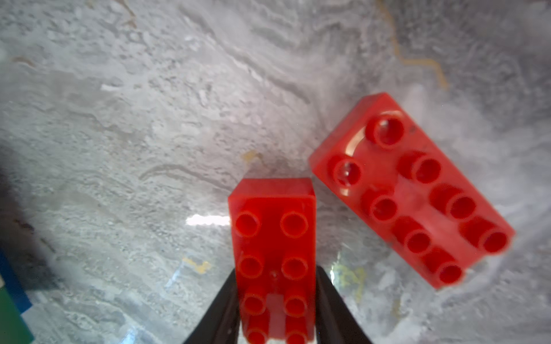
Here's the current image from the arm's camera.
Give an estimate of the distance between pixel (424,287) and pixel (478,250). (in centimetres) A rough figure will do. Format: JSON
Answer:
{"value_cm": 4}
How far away from the viewer does pixel (478,250) sit (centimetres)? A rough figure will do. Format: JSON
Answer:
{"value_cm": 7}
What is the Euclidean distance between pixel (59,71) and pixel (481,207) (centimetres)? A rough figure will do. Format: JSON
Answer:
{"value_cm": 17}
